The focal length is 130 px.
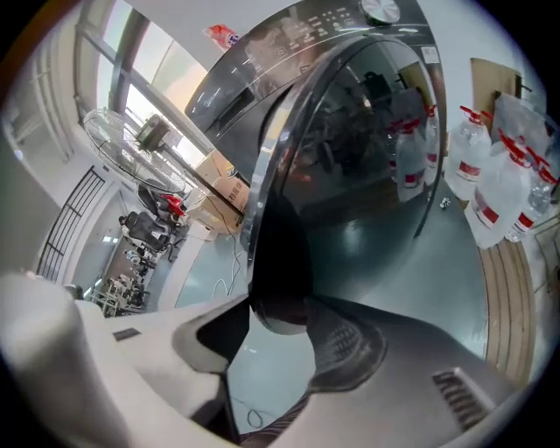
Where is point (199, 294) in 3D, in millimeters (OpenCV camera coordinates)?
(-842, 694, 1169)

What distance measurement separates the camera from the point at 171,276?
187.1 centimetres

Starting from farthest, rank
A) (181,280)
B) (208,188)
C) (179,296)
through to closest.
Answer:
(181,280) > (179,296) > (208,188)

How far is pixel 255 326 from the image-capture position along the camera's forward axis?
0.699 metres

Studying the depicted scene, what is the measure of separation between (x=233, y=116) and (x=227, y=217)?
1069 millimetres

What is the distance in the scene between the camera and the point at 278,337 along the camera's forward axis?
1.974 feet

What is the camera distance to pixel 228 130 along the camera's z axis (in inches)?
10.85

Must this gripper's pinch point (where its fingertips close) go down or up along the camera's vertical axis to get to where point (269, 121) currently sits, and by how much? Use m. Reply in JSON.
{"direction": "up", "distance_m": 0.283}

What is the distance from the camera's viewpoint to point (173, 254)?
2275 millimetres

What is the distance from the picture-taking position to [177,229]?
2.499 metres

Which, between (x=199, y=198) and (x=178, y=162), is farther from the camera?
(x=199, y=198)

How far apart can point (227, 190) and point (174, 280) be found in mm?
1742

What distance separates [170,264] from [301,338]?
2.820m

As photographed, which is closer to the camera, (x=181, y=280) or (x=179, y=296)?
(x=179, y=296)

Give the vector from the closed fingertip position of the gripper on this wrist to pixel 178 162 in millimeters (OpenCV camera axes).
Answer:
(-618, -456, 539)

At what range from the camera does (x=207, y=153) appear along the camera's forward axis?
1.500 metres

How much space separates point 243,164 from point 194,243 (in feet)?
6.620

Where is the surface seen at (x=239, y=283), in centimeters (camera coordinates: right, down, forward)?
(-31.5, 42.8, 95.9)

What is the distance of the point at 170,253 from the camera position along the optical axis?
230.3 centimetres

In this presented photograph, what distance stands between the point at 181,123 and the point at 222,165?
36.85 inches

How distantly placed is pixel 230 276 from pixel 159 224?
2.056m

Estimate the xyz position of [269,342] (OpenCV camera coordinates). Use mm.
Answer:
(-61, 646, 606)

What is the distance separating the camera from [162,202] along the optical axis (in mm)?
1975

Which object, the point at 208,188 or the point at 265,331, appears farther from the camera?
the point at 208,188

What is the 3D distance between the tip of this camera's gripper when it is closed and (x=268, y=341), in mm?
781

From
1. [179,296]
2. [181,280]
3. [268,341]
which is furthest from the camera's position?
[181,280]
